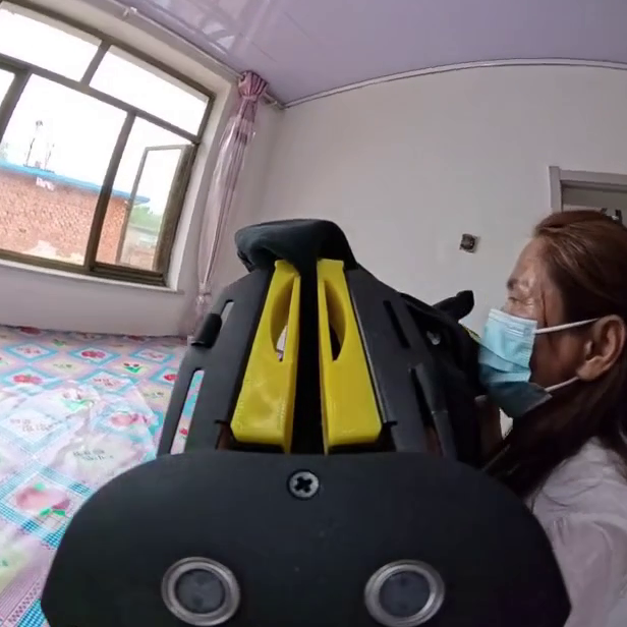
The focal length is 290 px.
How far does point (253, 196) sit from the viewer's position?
231.8cm

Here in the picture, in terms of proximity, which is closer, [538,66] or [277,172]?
[538,66]

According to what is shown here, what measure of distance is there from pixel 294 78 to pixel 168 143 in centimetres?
121.9

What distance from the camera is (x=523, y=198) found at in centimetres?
122.1

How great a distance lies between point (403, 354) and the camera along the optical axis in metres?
0.08

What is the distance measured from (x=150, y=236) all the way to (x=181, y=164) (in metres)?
0.67

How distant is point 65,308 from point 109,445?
1238 millimetres

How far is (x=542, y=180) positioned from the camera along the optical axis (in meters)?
1.15

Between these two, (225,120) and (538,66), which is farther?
(225,120)

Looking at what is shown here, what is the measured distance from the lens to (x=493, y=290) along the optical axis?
1336mm

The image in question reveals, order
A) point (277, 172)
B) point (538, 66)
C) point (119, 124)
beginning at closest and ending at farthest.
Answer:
1. point (538, 66)
2. point (119, 124)
3. point (277, 172)

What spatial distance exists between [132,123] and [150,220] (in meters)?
0.80

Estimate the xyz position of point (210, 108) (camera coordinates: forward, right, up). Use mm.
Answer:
(2024, -948, 1797)

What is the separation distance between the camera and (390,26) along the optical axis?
117.1 cm

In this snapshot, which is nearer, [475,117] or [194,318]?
[475,117]

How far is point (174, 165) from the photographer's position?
2.02m

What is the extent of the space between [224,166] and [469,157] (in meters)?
1.80

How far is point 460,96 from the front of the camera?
4.525 ft

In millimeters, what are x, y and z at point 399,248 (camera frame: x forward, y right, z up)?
(1654, 524, 381)

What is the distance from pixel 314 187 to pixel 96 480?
2.14 meters

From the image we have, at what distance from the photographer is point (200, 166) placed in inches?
79.73

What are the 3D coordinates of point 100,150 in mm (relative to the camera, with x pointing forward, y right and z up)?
(1498, -1574, 1112)

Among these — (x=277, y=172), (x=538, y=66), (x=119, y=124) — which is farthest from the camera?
(x=277, y=172)
